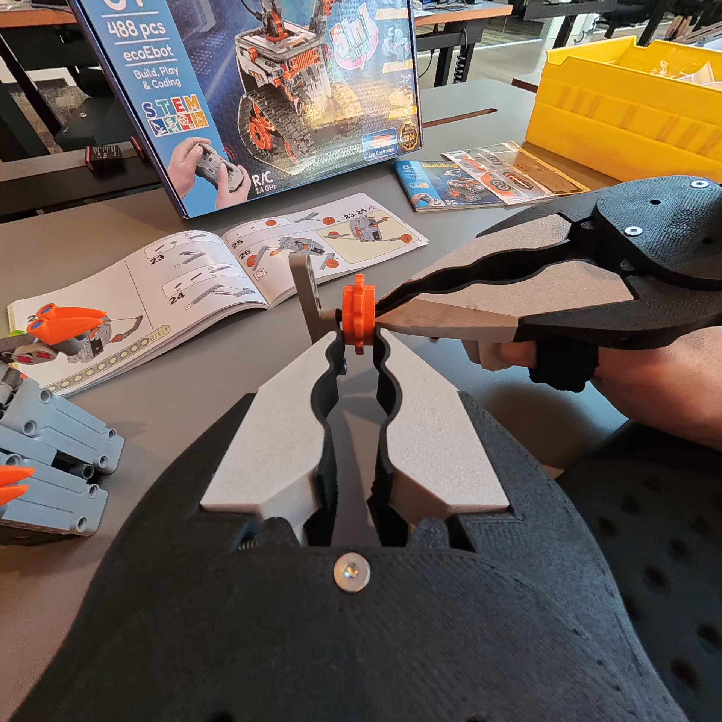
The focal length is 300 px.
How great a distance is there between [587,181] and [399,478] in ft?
1.735

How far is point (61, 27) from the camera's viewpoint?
39.01 inches

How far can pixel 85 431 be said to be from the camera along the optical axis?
164mm

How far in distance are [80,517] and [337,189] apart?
398 millimetres

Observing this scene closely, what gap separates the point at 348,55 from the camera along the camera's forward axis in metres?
0.322

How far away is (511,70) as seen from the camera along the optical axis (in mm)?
3530

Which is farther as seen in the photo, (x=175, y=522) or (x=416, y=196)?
(x=416, y=196)

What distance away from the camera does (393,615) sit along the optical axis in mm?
45

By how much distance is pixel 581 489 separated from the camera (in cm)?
16.3

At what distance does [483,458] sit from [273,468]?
5.1 centimetres

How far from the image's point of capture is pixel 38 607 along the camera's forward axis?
14.6cm

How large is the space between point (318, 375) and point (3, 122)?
1.684m

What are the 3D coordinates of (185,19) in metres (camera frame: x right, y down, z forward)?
(-0.145, -0.283, 0.251)

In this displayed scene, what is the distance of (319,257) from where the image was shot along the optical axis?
294 millimetres

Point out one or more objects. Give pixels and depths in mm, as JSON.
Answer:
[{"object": "grey table", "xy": [187, 394], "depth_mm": 214}, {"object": "upright grey holed beam", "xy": [306, 295], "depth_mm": 140}, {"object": "yellow bin", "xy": [625, 109], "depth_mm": 372}, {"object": "orange toothed wheel", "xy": [358, 312], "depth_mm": 139}, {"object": "open instruction booklet", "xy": [203, 281], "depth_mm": 253}, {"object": "blue kit box", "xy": [250, 97], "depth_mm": 292}]

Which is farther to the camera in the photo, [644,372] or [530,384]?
[530,384]

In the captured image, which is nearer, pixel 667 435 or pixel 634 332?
pixel 634 332

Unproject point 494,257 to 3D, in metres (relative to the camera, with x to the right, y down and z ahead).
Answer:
(0.063, -0.049, 0.144)
